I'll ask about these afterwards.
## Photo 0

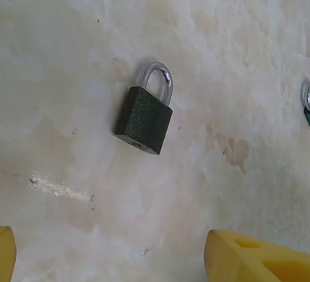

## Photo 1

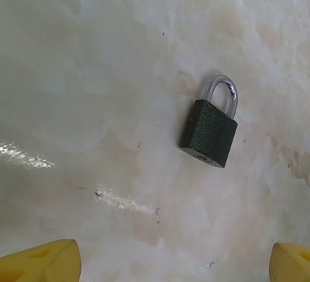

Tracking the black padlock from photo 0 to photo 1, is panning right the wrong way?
no
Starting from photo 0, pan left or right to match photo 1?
left
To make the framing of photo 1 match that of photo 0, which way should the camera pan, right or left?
right
